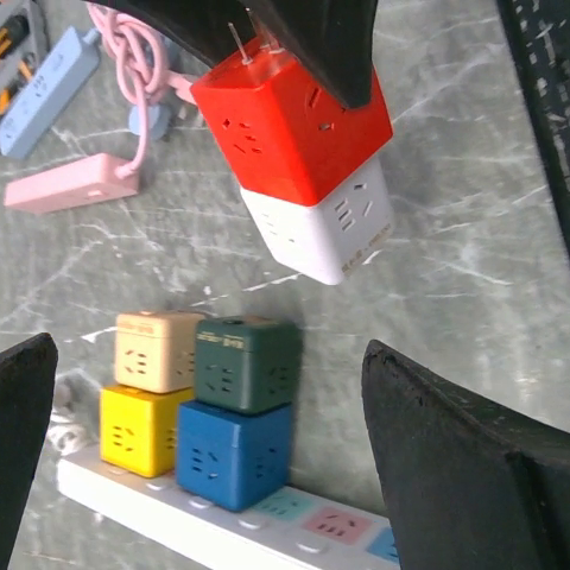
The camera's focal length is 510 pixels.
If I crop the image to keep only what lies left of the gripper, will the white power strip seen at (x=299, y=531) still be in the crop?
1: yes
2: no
2: no
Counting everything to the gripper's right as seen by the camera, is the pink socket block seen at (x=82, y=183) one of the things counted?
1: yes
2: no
2: no
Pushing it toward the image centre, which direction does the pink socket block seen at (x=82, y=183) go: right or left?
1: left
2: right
2: right
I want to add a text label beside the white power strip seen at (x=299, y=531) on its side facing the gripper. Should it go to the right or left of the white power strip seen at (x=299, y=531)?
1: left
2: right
1: left
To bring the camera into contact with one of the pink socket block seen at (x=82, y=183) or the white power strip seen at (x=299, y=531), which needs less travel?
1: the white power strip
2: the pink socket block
1: the white power strip
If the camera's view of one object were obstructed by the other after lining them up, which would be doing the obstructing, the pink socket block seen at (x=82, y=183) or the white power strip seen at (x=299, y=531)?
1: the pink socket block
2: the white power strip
2: the white power strip
